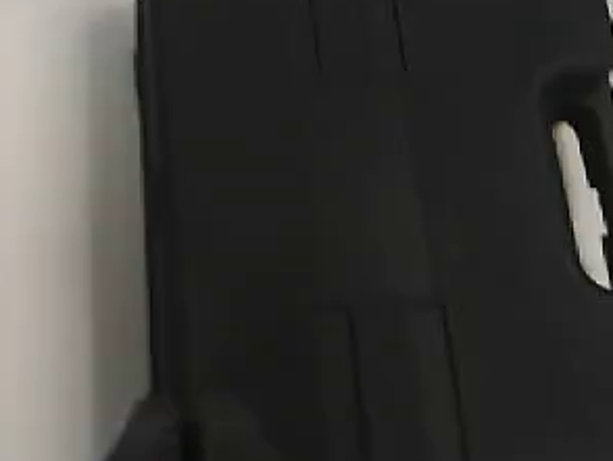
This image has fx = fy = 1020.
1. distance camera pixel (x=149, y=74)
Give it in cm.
Estimated at 44.6cm.
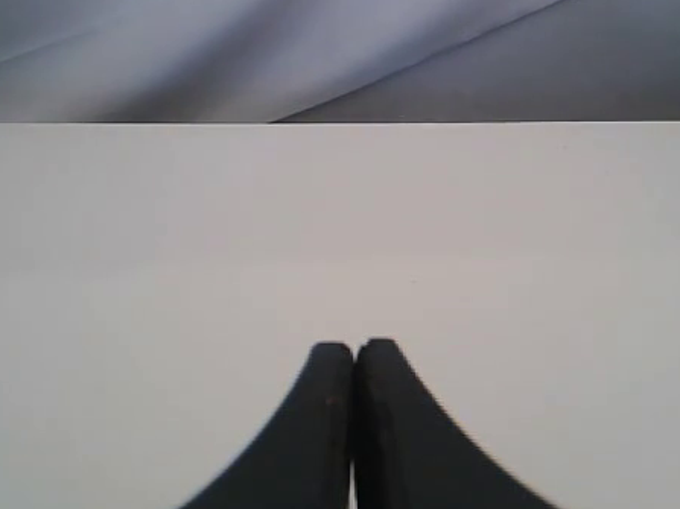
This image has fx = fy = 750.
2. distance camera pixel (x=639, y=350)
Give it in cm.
Estimated at 41.9cm.
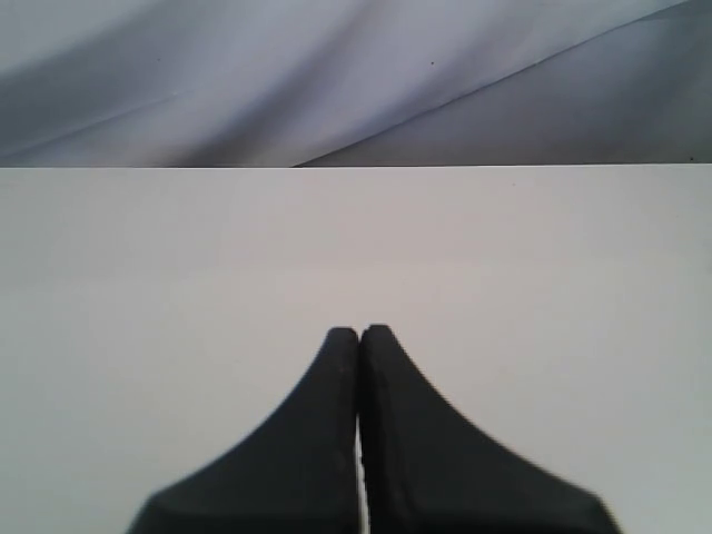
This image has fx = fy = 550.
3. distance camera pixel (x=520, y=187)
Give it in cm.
Estimated at 64.1cm.
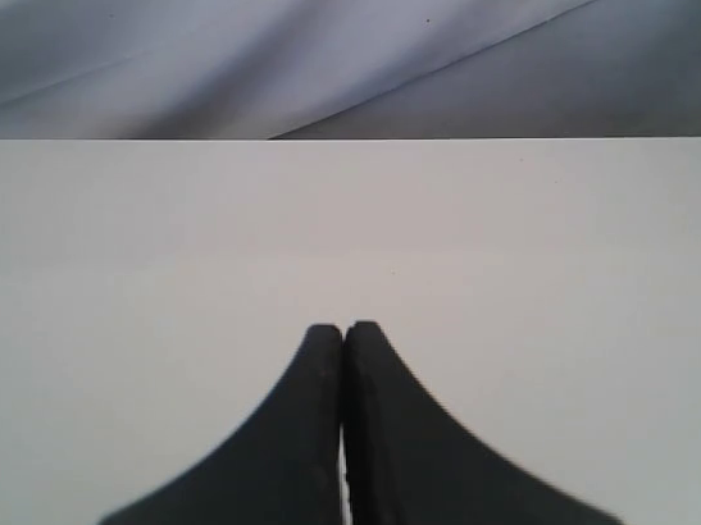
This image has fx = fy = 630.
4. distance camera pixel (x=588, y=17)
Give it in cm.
Estimated at 88.8cm.
